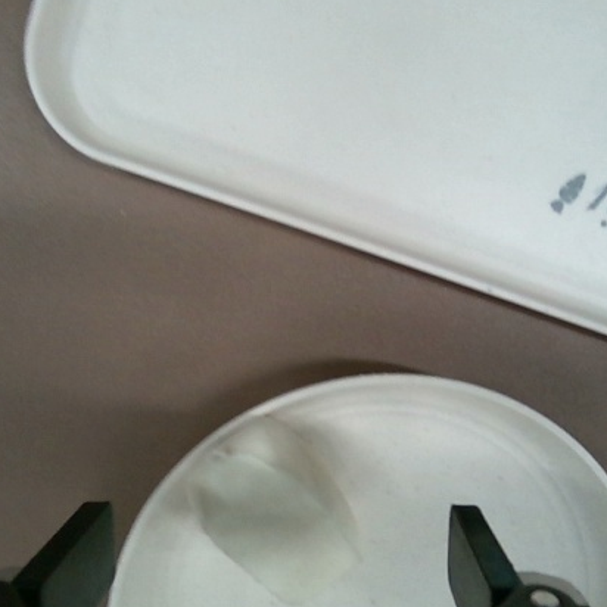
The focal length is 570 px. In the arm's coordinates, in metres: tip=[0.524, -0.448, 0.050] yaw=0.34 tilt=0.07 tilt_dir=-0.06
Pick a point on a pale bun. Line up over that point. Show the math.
Pale bun: pixel (283, 520)
Where the gripper would land: (281, 490)
Error right in the image ≈ 0.000 m
Error up in the image ≈ -0.012 m
Image right, in the arm's axes = (cos(yaw), sin(yaw)) = (cos(0.34), sin(0.34)) = (0.943, 0.333)
Image up, in the arm's axes = (-sin(yaw), cos(yaw)) = (-0.333, 0.943)
Move = error right · image right + error up · image up = 0.000 · (0.943, 0.333) + (-0.012) · (-0.333, 0.943) = (0.004, -0.011) m
Target = tip + move = (0.524, -0.448) + (0.004, -0.011) = (0.528, -0.459) m
Length of the move = √(0.004² + (-0.011)²) = 0.012 m
Lined up already (within 0.02 m)? 0.012 < 0.02, so yes
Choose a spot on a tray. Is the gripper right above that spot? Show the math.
Tray: pixel (430, 125)
Where the gripper would land: (281, 490)
Error right in the image ≈ 0.057 m
Error up in the image ≈ 0.125 m
Image right, in the arm's axes = (cos(yaw), sin(yaw)) = (cos(0.34), sin(0.34)) = (0.943, 0.333)
Image up, in the arm's axes = (-sin(yaw), cos(yaw)) = (-0.333, 0.943)
Move = error right · image right + error up · image up = 0.057 · (0.943, 0.333) + 0.125 · (-0.333, 0.943) = (0.012, 0.137) m
Target = tip + move = (0.524, -0.448) + (0.012, 0.137) = (0.536, -0.311) m
Length of the move = √(0.012² + 0.137²) = 0.138 m
Lined up (within 0.02 m)? 0.138 ≥ 0.02, so no
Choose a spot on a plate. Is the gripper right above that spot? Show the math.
Plate: pixel (517, 494)
Where the gripper would land: (281, 490)
Error right in the image ≈ 0.092 m
Error up in the image ≈ -0.013 m
Image right, in the arm's axes = (cos(yaw), sin(yaw)) = (cos(0.34), sin(0.34)) = (0.943, 0.333)
Image up, in the arm's axes = (-sin(yaw), cos(yaw)) = (-0.333, 0.943)
Move = error right · image right + error up · image up = 0.092 · (0.943, 0.333) + (-0.013) · (-0.333, 0.943) = (0.091, 0.018) m
Target = tip + move = (0.524, -0.448) + (0.091, 0.018) = (0.615, -0.430) m
Length of the move = √(0.091² + 0.018²) = 0.093 m
Lined up (within 0.02 m)? 0.093 ≥ 0.02, so no
